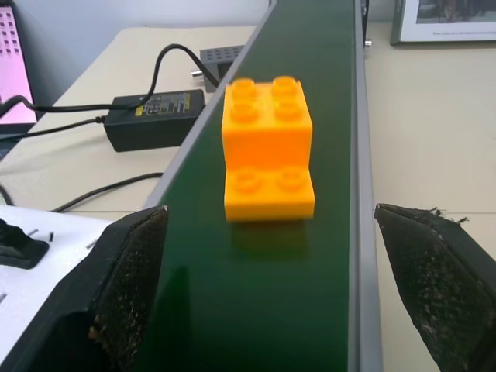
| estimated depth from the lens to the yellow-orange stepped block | 0.120 m. |
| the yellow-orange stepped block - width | 0.034 m. |
